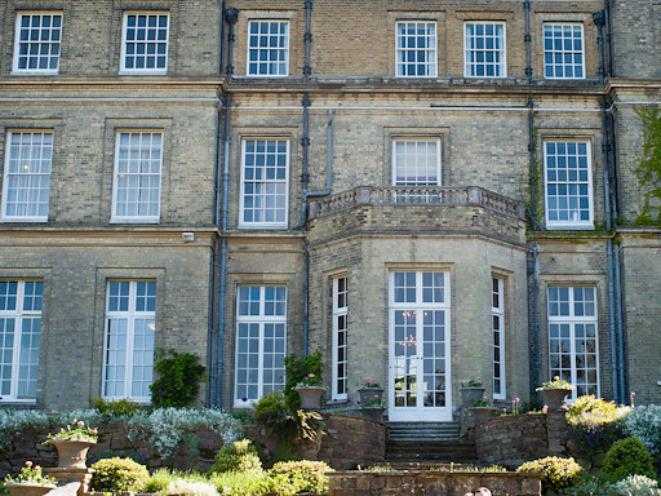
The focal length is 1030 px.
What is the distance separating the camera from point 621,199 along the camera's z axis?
24042 millimetres

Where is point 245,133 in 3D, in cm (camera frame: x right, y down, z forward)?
(-204, -278, 2534)

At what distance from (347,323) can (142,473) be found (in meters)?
6.91

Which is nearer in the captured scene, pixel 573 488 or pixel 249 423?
pixel 573 488

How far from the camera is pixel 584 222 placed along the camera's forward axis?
2449 cm

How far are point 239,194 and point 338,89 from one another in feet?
11.5

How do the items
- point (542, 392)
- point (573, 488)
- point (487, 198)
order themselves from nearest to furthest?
point (573, 488) < point (542, 392) < point (487, 198)

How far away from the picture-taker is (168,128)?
82.1ft

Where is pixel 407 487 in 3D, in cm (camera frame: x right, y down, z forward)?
(109, 341, 1454)

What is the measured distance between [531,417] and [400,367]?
3.78 metres

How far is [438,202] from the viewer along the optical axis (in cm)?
2254

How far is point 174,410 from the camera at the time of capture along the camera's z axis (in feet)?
70.6

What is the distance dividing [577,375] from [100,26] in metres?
14.3

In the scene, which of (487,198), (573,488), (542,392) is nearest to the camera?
(573,488)

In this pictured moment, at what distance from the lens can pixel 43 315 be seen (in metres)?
24.1

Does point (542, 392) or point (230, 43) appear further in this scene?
point (230, 43)

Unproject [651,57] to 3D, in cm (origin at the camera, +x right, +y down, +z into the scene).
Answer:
(787, -469, 2482)

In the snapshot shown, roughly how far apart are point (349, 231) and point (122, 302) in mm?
5738

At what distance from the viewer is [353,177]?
24.8m

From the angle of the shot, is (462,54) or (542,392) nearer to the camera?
(542,392)

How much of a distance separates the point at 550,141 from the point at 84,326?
39.0ft

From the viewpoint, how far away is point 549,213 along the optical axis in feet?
80.7

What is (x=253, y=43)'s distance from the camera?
2610 centimetres
